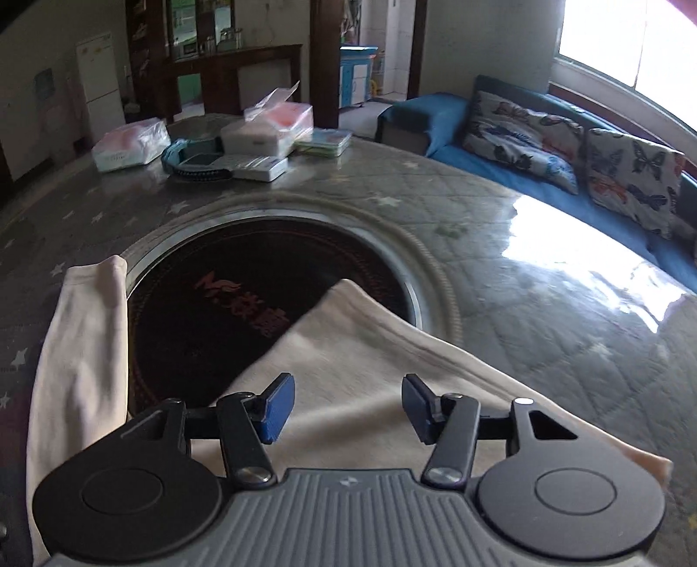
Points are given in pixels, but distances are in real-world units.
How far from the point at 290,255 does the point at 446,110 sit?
4.329 ft

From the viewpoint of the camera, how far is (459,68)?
1445 mm

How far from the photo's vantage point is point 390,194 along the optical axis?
0.339 metres

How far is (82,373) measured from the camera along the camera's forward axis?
16.7 centimetres

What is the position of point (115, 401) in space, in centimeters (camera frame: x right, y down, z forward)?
(-14.6, 6.2, 15.6)

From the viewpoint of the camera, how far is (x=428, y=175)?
14.91 inches

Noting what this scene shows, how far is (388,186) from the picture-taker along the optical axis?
35.1 centimetres

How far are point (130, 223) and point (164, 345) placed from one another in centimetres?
19.2

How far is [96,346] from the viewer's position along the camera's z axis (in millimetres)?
187

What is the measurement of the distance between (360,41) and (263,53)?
2187 millimetres

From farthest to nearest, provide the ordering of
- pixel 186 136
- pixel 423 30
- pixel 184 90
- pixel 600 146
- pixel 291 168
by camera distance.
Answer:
pixel 184 90 → pixel 423 30 → pixel 600 146 → pixel 186 136 → pixel 291 168

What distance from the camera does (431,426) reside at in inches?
3.58

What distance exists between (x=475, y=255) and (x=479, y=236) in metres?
0.034

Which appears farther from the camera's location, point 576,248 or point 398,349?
point 576,248

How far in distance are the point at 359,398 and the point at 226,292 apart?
0.431 feet

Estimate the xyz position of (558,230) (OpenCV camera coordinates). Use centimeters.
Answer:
(24.6, -8.5, 31.6)

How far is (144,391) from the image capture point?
0.174 metres

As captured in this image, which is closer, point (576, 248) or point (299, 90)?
point (576, 248)

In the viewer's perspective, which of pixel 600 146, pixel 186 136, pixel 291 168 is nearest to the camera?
pixel 291 168

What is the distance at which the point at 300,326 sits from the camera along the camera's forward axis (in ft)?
0.680

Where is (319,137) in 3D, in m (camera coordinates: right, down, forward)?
(-0.041, -0.233, 0.413)

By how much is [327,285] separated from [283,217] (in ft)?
0.340

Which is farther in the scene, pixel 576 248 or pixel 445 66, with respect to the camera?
pixel 445 66
